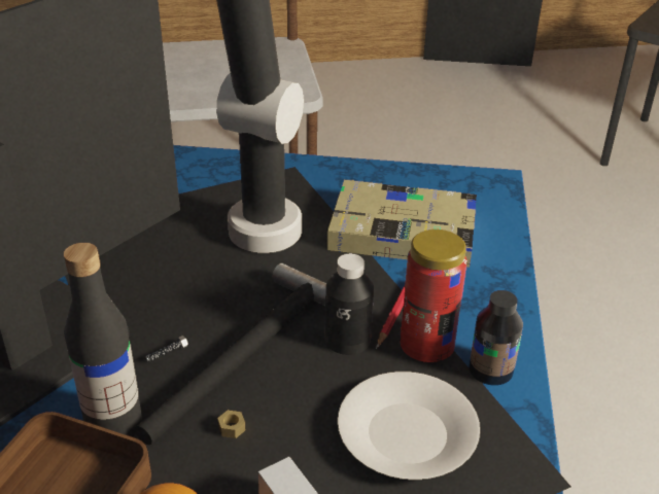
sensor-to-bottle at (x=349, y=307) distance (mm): 970
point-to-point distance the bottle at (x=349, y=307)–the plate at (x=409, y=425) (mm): 148
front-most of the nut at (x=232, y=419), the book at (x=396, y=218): nut
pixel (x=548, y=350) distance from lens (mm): 2050
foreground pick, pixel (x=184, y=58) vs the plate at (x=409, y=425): plate at (x=409, y=425)
